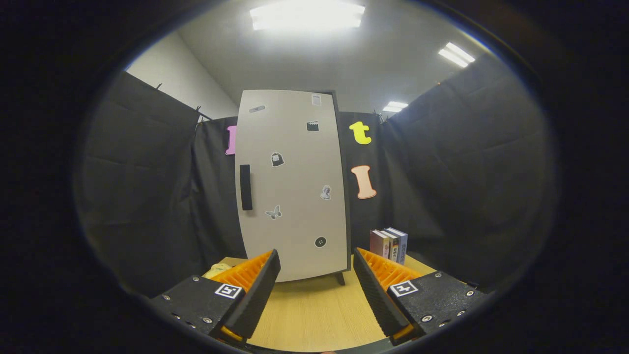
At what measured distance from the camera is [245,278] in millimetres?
84

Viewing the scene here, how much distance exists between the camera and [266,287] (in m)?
0.090

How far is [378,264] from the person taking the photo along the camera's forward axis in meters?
0.101

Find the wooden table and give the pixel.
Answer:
(315, 309)

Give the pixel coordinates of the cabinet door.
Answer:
(295,147)

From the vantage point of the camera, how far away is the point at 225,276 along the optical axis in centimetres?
7.6
